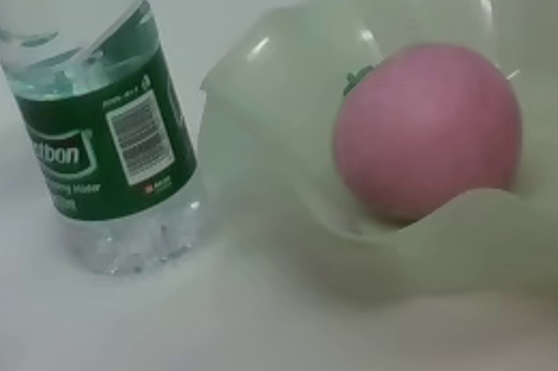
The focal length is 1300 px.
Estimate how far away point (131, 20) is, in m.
0.467
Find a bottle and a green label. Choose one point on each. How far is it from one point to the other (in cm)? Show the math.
Bottle: at (71, 20), depth: about 46.0 cm
Green label: at (114, 149), depth: about 47.4 cm
Difference across the image: about 4.9 cm
Depth difference = 47.4 - 46.0 = 1.4 cm
Distance = sqrt(difference across the image^2 + depth difference^2) = sqrt(4.9^2 + 1.4^2) = 5.1 cm
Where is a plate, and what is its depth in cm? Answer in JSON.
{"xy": [552, 3], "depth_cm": 53.0}
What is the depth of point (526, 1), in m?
0.537
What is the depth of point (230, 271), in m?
0.484
